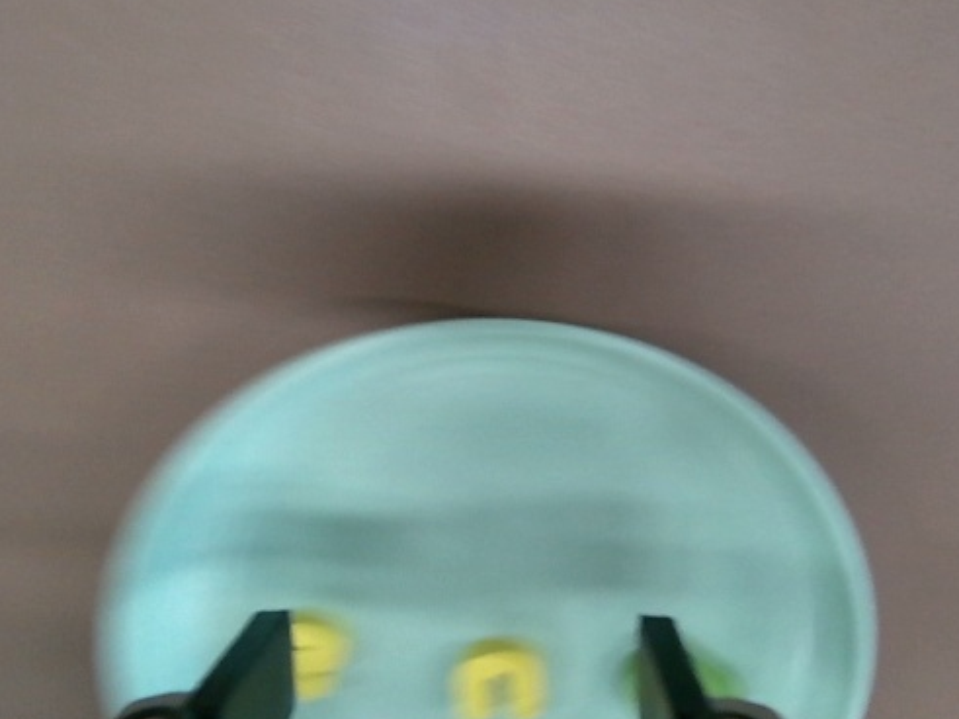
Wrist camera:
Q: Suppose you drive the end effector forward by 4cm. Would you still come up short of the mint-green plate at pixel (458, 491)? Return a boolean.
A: True
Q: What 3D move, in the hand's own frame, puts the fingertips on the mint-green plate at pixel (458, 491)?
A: Left: 0.6cm, up: 2.1cm, forward: 5.0cm
